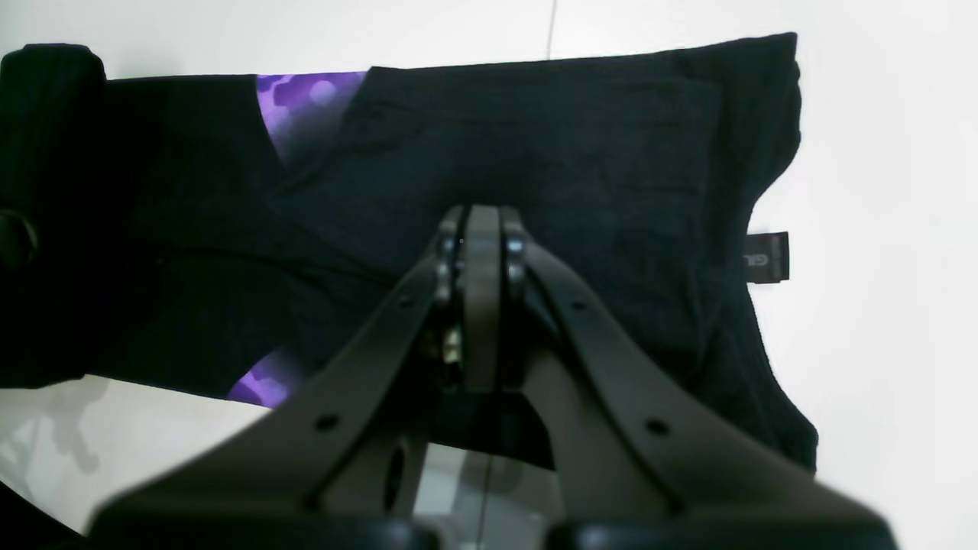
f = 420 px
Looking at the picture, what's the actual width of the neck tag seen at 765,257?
about 0.019m
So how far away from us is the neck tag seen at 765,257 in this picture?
about 0.178m
